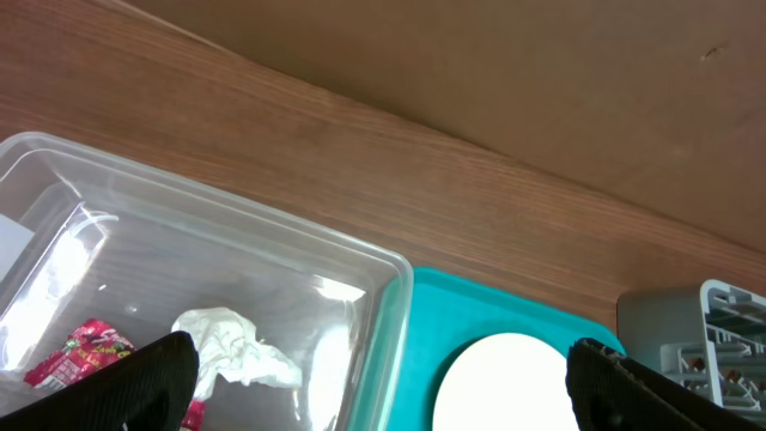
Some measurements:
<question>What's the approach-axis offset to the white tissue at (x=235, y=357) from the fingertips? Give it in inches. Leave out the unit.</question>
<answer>6.3</answer>
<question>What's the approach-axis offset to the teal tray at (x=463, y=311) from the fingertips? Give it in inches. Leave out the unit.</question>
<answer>10.6</answer>
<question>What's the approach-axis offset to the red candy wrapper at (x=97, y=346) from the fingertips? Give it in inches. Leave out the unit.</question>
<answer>6.2</answer>
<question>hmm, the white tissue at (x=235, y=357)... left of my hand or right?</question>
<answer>left</answer>
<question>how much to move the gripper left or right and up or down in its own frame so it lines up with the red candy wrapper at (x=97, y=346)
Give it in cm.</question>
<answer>left by 22.6, down by 15.4</answer>
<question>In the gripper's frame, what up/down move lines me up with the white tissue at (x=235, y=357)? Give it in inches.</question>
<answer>down by 6.6</answer>
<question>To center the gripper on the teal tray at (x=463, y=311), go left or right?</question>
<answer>right</answer>
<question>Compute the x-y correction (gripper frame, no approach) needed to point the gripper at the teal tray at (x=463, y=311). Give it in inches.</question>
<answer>right by 3.5, down by 8.3</answer>
